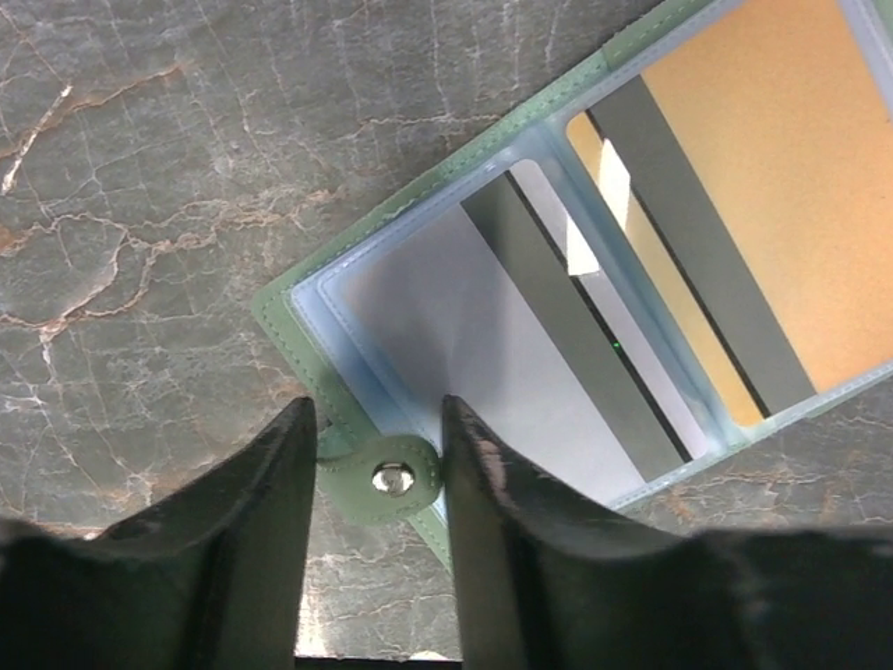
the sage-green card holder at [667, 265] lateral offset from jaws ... Right: 6.6 centimetres.
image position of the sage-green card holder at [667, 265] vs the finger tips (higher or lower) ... Higher.
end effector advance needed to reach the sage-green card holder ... 1.7 centimetres.
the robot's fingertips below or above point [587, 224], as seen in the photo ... Below.
